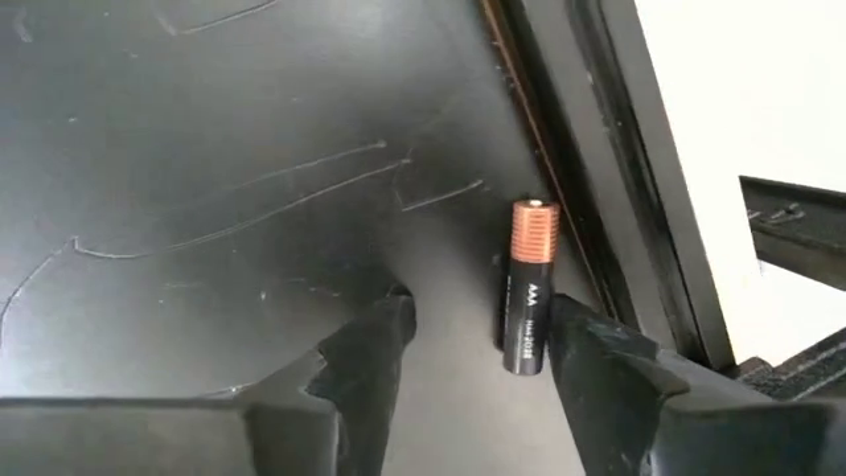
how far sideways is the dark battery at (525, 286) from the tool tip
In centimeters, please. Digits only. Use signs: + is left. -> -1.3
